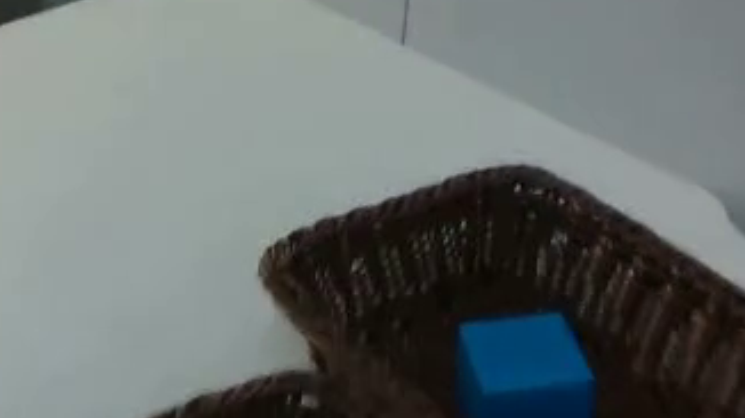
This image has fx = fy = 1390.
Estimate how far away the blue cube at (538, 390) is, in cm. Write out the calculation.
True span ≈ 6.0 cm
Opposite edges: (458, 390), (593, 390)
Span in pixels = 593 − 458 = 135 px
Depth = focal length × true span / span in pixels = 1390 × 6.0 / 135 = 61.8 cm
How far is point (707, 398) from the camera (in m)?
0.672
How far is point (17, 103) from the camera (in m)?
0.963
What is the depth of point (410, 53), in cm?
102.4
